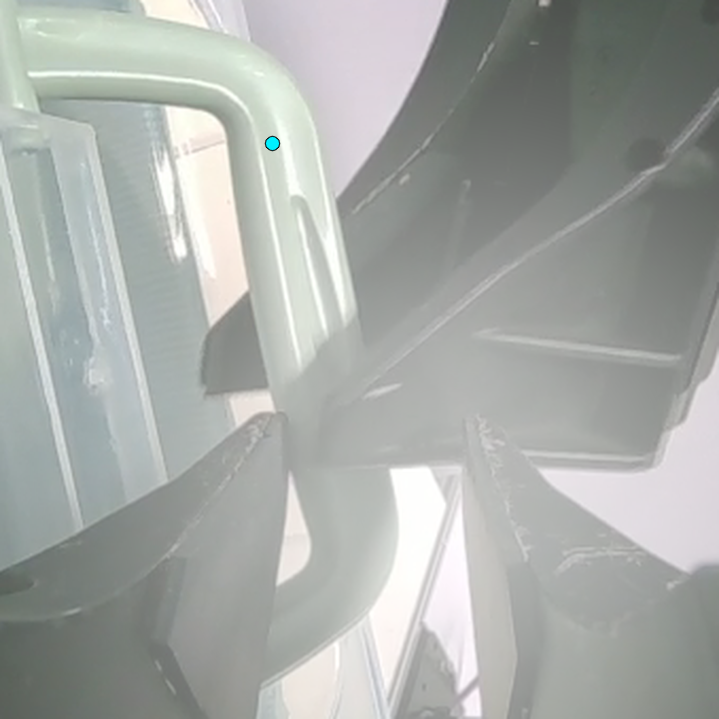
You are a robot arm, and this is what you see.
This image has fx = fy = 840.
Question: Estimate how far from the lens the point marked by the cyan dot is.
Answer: 0.144 m.

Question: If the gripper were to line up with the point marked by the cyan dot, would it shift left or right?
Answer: Left.

